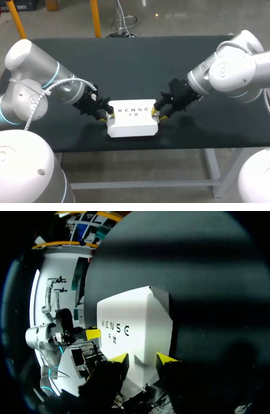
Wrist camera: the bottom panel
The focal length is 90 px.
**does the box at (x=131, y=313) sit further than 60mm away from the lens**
yes

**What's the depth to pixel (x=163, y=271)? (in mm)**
The z-distance from the camera to pixel (x=163, y=271) is 127mm.

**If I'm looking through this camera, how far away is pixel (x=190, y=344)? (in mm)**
From where the picture was taken, pixel (x=190, y=344) is about 105mm away.

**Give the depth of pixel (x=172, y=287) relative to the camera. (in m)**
Pixel (x=172, y=287) is at a depth of 0.120m.

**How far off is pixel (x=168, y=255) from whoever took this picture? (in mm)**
From the lens, pixel (x=168, y=255) is about 115mm away.

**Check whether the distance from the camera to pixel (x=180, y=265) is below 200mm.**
yes

